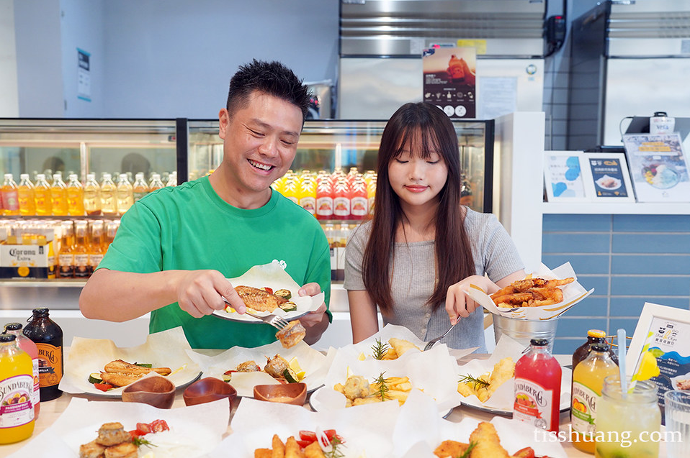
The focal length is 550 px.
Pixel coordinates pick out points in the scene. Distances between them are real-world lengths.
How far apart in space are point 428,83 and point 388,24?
237 centimetres

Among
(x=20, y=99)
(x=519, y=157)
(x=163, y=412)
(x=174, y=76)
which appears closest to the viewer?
(x=163, y=412)

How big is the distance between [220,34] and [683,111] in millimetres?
4551

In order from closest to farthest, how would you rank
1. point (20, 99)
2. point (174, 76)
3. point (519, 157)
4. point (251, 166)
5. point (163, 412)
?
point (163, 412)
point (251, 166)
point (519, 157)
point (20, 99)
point (174, 76)

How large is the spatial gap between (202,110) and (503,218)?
3.60 m

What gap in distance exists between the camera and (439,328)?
6.95 feet

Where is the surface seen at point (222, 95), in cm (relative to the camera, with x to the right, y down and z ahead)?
(-125, -136, 565)

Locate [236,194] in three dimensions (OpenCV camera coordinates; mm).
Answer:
(-400, -128, 2035)

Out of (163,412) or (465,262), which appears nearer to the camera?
(163,412)

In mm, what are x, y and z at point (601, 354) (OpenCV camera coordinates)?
(553, 270, 1195)

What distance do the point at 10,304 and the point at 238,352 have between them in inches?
83.7

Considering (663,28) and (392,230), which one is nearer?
(392,230)

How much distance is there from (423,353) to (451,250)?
0.67m

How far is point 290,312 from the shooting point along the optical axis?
1719 mm

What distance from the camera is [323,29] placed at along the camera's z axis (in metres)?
5.61

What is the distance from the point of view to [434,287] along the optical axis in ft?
6.88

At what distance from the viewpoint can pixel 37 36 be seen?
4.49 meters

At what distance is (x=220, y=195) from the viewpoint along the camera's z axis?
2.05 m

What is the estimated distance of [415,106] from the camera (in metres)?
2.07

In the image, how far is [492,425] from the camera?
1.13 m

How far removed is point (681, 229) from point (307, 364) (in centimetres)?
285

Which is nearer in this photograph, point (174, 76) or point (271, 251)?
point (271, 251)

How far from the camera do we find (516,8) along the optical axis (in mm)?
5085
